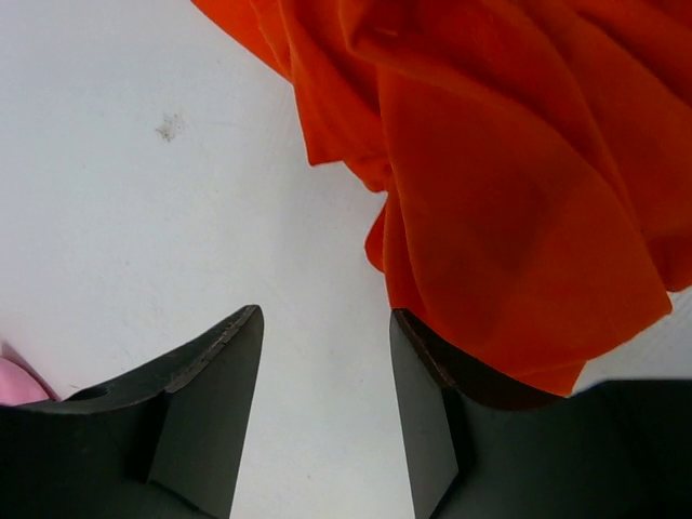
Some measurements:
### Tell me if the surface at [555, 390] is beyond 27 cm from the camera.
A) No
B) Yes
A)

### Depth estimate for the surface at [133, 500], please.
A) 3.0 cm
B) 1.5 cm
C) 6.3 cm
C)

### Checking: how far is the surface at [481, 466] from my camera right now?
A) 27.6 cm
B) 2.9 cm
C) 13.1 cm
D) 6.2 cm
D)

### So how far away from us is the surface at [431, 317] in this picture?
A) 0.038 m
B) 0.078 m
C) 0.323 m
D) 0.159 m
D)

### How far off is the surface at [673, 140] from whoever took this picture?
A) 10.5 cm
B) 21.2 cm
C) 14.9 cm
A)

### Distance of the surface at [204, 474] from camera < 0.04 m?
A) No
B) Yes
A)

